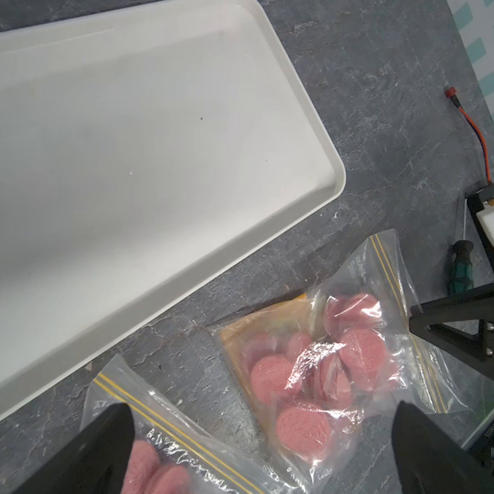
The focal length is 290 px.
Operator: Determine whether the green-handled screwdriver located at (461, 269) is within 30 centimetres of the end-effector fingertips. True or false?
Robot: False
